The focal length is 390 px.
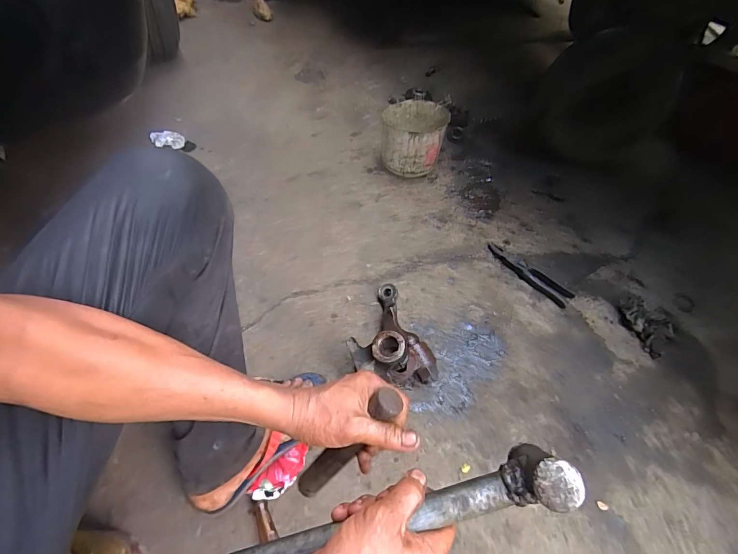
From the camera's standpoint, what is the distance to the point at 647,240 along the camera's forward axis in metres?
0.958

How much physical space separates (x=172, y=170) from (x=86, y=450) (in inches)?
11.01

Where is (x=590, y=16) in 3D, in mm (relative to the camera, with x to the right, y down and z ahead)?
(572, -673, 999)

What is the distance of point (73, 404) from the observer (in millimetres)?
298

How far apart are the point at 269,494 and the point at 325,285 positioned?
0.404 meters

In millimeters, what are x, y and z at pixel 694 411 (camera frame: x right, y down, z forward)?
(626, 259, 744)

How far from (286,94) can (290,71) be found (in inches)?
4.62

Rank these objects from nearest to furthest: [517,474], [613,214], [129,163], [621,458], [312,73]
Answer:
[517,474], [129,163], [621,458], [613,214], [312,73]

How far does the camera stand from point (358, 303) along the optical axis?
830mm

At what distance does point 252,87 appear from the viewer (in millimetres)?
1210

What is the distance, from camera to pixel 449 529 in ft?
1.071

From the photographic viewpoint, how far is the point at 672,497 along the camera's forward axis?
0.663m

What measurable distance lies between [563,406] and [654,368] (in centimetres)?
22.7

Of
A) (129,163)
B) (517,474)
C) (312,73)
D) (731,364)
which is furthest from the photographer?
(312,73)

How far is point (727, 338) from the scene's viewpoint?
814mm

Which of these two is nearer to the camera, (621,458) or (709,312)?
(621,458)

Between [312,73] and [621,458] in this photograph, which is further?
[312,73]

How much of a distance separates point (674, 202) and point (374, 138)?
31.67 inches

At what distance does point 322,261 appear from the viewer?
87.6cm

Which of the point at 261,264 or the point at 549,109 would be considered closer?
the point at 261,264

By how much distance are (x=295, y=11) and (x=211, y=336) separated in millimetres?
1453

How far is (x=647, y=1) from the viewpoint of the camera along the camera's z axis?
0.957 meters

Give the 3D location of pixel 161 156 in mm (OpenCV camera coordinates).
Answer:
(-211, -122, 393)
